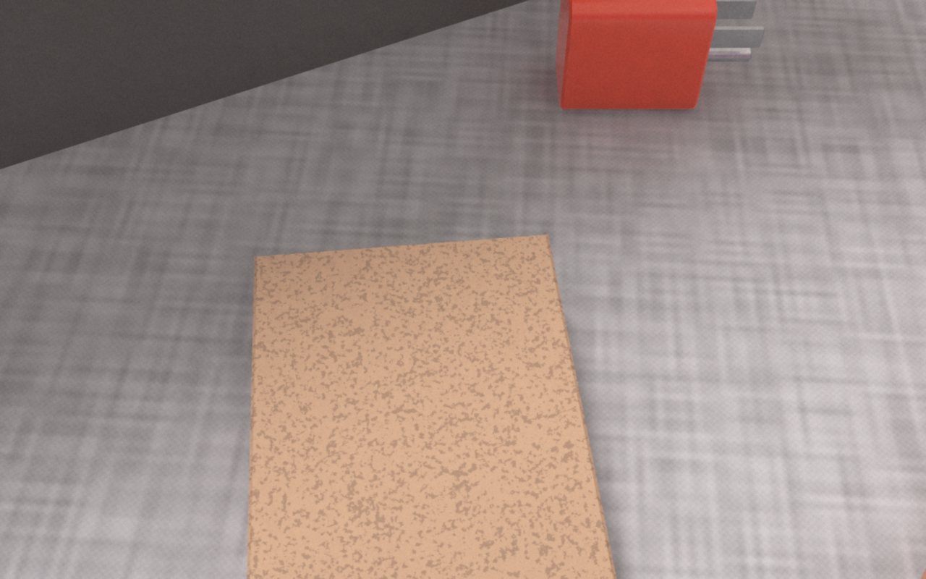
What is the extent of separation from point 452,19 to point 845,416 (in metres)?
0.172

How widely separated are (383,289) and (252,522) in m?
0.062

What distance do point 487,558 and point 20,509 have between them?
4.23 inches

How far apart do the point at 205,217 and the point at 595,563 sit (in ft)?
0.483

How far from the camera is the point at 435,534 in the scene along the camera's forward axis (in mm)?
207

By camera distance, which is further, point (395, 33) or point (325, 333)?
point (395, 33)

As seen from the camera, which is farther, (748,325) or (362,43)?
(362,43)

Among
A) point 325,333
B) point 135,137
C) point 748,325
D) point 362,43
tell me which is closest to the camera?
point 325,333

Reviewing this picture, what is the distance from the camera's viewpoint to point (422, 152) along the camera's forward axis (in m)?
0.307

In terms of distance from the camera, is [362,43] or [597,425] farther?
[362,43]

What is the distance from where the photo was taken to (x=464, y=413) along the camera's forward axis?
22.4 cm

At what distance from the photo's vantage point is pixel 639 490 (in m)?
0.241

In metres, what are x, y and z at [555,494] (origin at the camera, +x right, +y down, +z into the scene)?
(0.018, 0.040, 0.212)

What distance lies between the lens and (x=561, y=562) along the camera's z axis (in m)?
0.204

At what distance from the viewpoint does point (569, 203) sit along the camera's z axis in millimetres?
295

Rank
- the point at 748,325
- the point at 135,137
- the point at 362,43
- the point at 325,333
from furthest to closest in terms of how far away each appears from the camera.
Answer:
the point at 362,43 > the point at 135,137 > the point at 748,325 > the point at 325,333

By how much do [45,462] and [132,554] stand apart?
3.3 centimetres

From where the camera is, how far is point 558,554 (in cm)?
20.5

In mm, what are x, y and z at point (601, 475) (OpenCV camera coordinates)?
(31, 42, 243)

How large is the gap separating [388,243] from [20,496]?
10.8 cm

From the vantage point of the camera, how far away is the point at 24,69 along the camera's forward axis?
11.16 inches

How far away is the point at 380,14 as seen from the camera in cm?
32.6

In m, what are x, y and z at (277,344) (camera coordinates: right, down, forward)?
(-0.040, 0.012, 0.235)
